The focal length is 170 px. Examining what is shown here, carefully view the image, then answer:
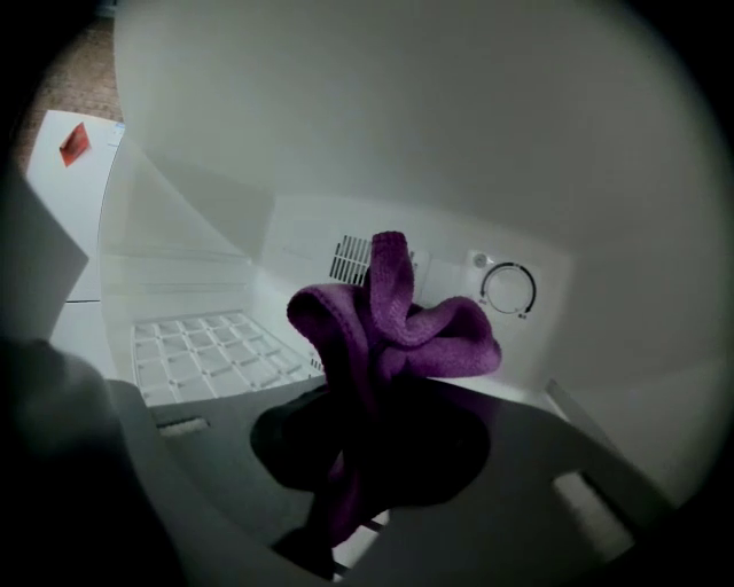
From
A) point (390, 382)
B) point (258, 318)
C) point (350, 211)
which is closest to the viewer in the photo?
point (390, 382)

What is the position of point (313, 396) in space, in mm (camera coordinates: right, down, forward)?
(-27, 51, 72)

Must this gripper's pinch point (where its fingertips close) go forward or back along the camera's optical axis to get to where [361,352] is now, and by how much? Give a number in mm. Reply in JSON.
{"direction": "back", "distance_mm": 24}

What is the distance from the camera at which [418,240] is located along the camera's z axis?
130mm

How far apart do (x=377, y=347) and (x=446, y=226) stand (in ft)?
0.33

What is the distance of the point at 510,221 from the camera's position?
0.10 meters

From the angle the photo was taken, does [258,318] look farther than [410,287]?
Yes

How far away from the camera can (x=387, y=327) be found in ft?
0.28

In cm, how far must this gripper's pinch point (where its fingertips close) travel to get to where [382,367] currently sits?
2.8

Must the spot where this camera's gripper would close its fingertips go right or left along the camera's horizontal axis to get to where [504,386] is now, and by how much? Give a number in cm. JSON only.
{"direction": "right", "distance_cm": 11.1}

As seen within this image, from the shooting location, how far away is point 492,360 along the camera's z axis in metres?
0.09

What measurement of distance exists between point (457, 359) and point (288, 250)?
7.59 inches

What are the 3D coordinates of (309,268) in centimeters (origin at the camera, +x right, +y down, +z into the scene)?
(-6.4, -2.1, 17.2)

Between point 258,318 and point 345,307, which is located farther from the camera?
point 258,318

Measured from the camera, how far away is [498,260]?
10.6 centimetres

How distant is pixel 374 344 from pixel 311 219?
0.15 meters

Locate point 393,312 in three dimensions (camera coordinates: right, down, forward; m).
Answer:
(0.011, 0.012, 0.086)

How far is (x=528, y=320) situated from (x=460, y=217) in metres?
0.09

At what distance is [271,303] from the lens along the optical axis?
7.79 inches

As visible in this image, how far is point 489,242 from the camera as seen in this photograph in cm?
10.8

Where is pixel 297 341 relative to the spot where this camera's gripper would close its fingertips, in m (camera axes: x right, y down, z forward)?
(-0.077, 0.006, 0.077)

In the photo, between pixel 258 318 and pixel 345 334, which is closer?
pixel 345 334

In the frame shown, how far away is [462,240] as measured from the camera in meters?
0.12

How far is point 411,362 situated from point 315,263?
130 mm

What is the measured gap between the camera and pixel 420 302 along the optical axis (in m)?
0.13

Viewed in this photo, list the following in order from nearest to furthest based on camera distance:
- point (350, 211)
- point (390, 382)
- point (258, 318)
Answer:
1. point (390, 382)
2. point (350, 211)
3. point (258, 318)

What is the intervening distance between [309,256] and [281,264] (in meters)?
0.04
